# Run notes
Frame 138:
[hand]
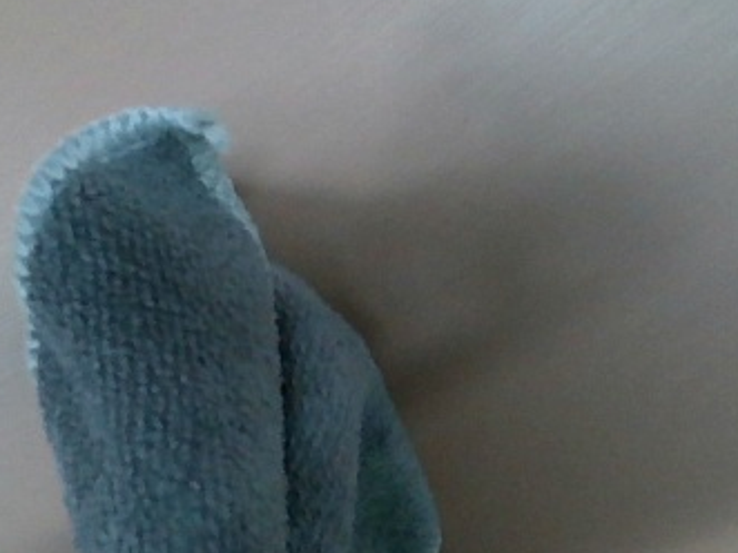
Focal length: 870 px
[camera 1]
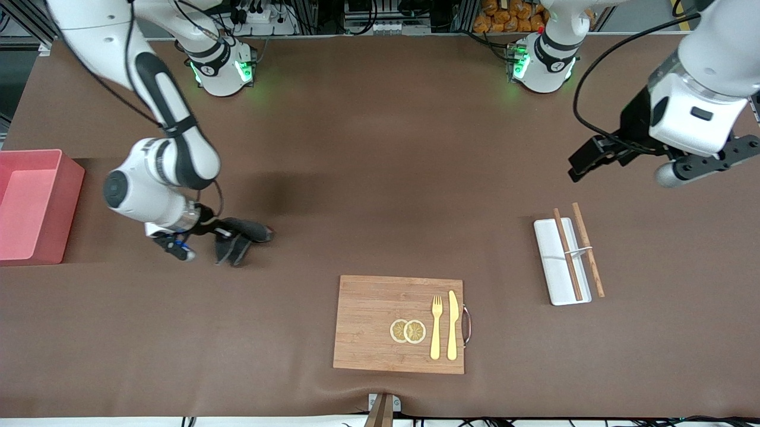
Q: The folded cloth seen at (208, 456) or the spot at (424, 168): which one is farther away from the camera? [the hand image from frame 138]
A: spot at (424, 168)
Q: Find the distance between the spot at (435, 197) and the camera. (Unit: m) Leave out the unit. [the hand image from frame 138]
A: 0.181
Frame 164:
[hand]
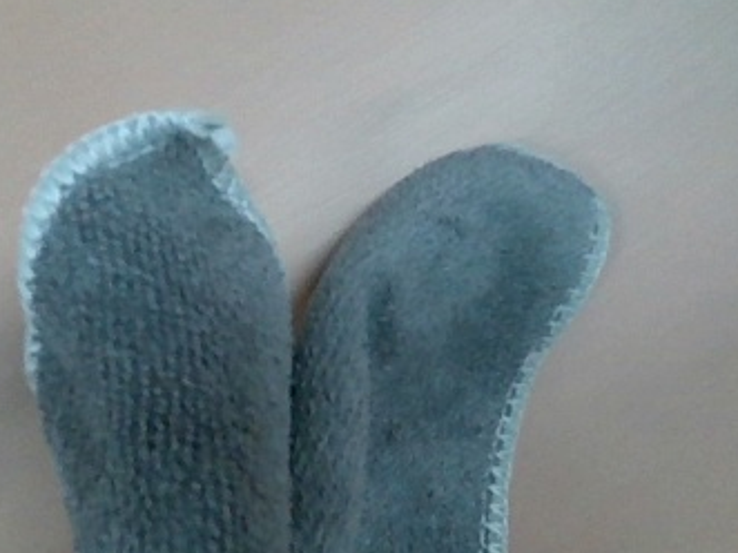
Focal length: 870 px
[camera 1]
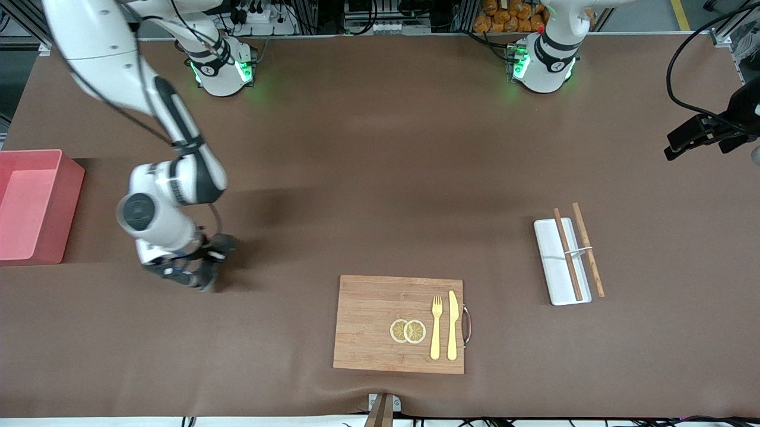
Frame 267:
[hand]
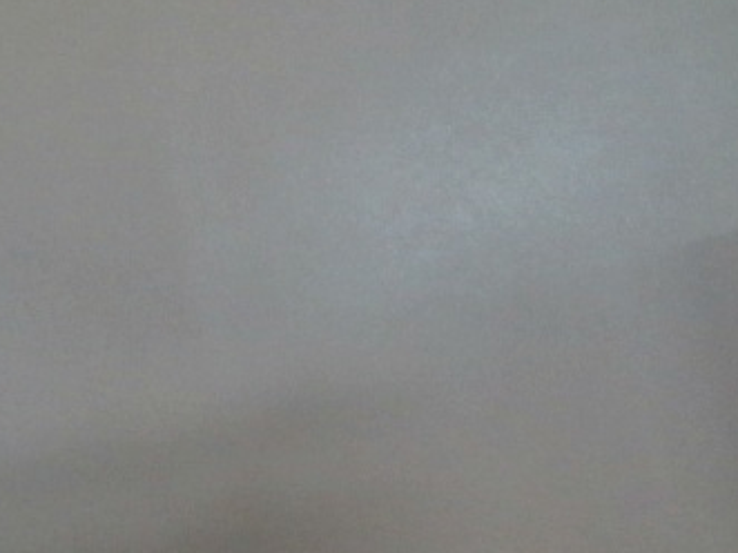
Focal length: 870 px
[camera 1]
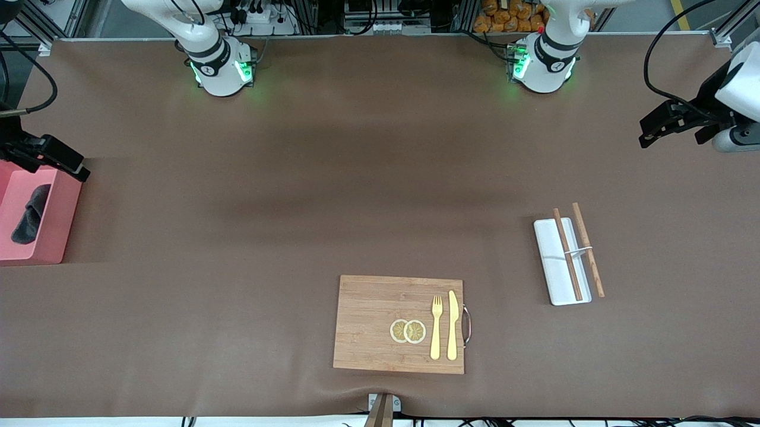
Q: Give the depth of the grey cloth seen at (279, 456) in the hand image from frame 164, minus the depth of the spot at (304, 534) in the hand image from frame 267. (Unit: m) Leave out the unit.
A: -0.503
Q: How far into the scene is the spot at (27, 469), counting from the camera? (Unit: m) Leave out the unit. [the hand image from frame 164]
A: 0.184
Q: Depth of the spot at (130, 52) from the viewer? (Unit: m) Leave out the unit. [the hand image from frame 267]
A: 0.622
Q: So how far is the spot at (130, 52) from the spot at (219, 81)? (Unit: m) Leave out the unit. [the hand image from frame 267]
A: 0.068
